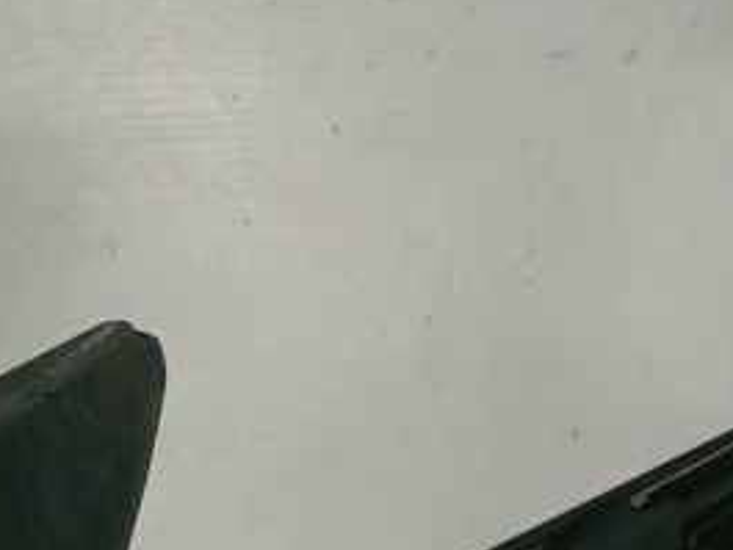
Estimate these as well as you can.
(1) Which is farther out, pixel (645,302) or pixel (623,73)?
Solution: Pixel (645,302)
(2) Compare the depth of pixel (455,1) and pixel (128,100); which is closer to the camera?
Solution: Pixel (128,100)
(3) How much distance separates the camera from pixel (648,523)? A rough figure will do.
Solution: About 22 inches
(4) How far is pixel (372,294) from me, looking through this camera? A rough figure will do.
Solution: About 14 inches
(5) How far away does pixel (670,78) sit from the point where this was shot? A rough figure will do.
Solution: About 17 inches
(6) Length of the straight line joining pixel (372,294) and pixel (623,73)? A rough figure will do.
Solution: About 5 inches
(7) Taking depth into account, what's the distance between pixel (670,78) and pixel (455,1)? A rough figure will do.
Solution: About 5 inches
